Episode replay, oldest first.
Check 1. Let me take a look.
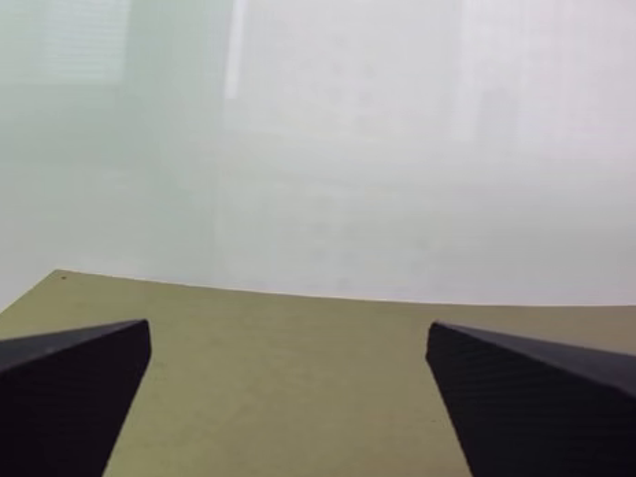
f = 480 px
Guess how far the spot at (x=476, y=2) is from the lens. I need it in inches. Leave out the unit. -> 21.0
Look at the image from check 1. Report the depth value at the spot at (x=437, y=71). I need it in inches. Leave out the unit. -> 21.8
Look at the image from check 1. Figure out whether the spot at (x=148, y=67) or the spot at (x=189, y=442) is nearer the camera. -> spot at (x=189, y=442)
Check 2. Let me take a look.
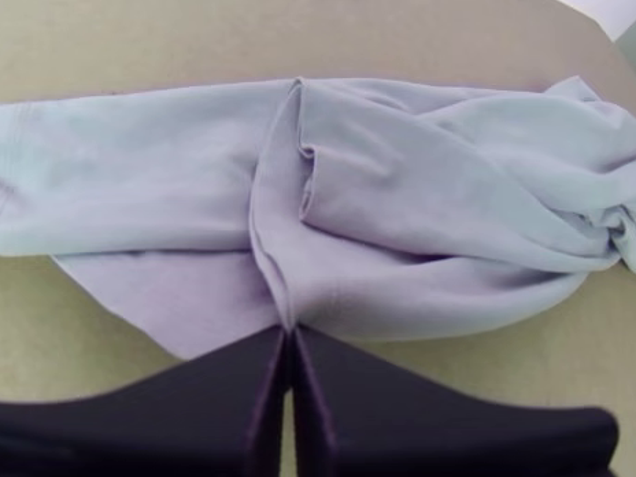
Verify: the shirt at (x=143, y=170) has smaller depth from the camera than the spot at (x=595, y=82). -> Yes.
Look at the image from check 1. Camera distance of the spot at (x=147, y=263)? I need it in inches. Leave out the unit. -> 22.1
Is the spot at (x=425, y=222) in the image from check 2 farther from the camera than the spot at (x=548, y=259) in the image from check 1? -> No.
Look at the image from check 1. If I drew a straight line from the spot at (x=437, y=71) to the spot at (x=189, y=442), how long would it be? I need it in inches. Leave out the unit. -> 19.4
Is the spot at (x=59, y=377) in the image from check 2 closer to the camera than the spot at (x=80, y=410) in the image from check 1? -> No.
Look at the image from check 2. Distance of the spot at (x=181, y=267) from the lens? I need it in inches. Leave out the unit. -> 6.6
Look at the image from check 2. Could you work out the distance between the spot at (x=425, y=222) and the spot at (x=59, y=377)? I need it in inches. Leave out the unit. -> 6.6
